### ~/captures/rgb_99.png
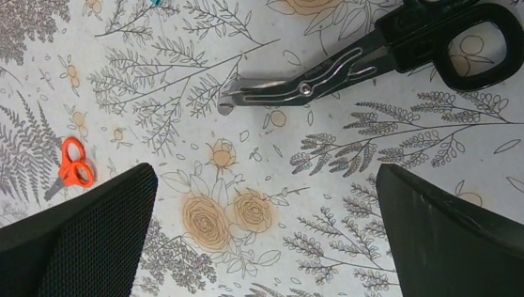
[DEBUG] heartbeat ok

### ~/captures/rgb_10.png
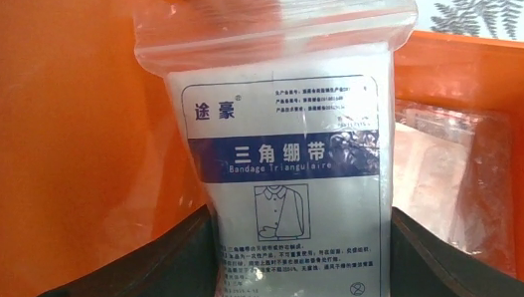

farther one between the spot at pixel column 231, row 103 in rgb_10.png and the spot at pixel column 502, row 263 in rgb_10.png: the spot at pixel column 502, row 263 in rgb_10.png
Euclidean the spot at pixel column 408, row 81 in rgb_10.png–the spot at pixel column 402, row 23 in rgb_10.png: 16.7 cm
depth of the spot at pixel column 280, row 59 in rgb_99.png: 20.3 cm
